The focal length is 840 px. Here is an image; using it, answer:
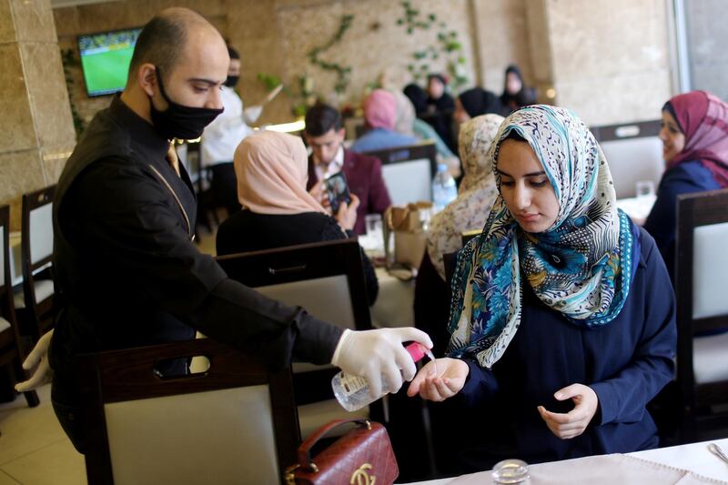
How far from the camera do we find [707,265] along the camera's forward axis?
230cm

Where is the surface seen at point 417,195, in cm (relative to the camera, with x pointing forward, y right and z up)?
(466, 30, 26)

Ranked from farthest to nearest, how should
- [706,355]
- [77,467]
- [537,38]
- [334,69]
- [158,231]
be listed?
[334,69] → [537,38] → [77,467] → [706,355] → [158,231]

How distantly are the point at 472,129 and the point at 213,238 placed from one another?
5976 mm

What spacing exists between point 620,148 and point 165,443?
3449 mm

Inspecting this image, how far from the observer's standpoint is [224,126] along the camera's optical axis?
634cm

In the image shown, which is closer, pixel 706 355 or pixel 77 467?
pixel 706 355

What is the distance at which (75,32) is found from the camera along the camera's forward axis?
1115 centimetres

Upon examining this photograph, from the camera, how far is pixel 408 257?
301 cm

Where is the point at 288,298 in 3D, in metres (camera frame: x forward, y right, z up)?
(2.38, -0.21, -0.16)

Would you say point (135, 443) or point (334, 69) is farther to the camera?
point (334, 69)

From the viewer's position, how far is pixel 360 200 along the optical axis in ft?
13.8

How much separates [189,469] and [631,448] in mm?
952

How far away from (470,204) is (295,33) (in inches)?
344

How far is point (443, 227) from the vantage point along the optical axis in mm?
2598

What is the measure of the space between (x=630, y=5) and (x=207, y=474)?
6.81 metres

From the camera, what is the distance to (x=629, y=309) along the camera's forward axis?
1.82m

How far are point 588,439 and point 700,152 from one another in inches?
66.8

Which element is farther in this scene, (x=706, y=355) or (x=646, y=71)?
(x=646, y=71)

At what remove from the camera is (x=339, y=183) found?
3.51 meters

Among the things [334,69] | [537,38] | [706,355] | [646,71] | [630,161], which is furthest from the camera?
[334,69]

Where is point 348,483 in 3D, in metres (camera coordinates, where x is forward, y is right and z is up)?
(1.18, -0.02, -0.34)

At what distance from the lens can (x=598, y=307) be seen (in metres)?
1.78
